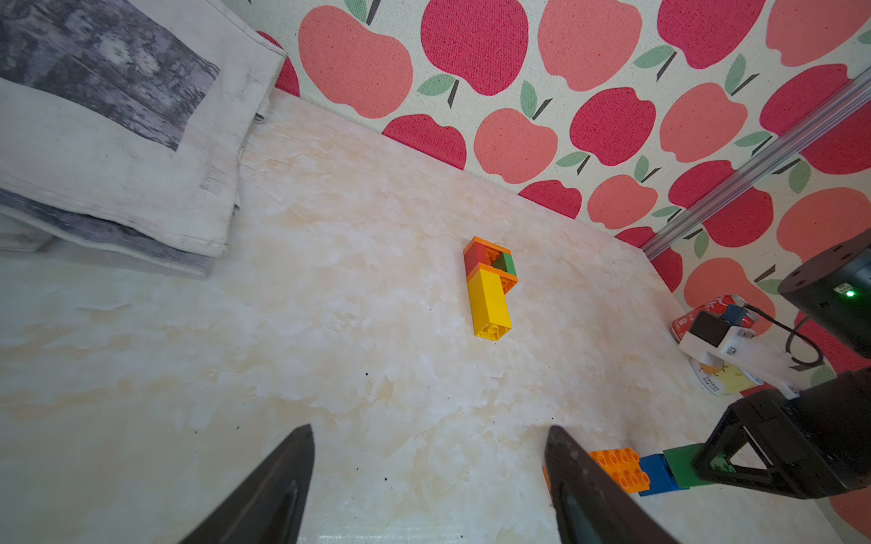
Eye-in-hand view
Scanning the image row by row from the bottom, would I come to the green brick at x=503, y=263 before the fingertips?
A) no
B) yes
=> A) no
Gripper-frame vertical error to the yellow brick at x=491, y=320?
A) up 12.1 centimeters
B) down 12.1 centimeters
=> B) down 12.1 centimeters
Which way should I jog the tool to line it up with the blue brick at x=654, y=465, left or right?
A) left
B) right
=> B) right
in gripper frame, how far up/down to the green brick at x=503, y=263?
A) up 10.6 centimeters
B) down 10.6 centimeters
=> B) down 10.6 centimeters
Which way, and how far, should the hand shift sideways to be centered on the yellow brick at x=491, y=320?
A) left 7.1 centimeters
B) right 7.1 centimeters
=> B) right 7.1 centimeters
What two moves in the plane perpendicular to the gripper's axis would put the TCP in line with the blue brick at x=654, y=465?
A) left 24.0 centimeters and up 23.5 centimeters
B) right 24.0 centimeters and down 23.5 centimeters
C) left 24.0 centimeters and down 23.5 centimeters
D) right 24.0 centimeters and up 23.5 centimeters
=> B) right 24.0 centimeters and down 23.5 centimeters
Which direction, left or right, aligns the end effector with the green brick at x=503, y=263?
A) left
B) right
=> B) right
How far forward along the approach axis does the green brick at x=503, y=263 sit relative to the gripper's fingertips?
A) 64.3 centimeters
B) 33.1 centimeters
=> B) 33.1 centimeters
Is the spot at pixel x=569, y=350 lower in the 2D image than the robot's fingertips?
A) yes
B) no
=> B) no
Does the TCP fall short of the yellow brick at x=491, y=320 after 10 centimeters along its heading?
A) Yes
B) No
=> A) Yes
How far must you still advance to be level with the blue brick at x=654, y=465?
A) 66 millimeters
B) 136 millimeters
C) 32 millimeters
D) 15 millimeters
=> B) 136 millimeters
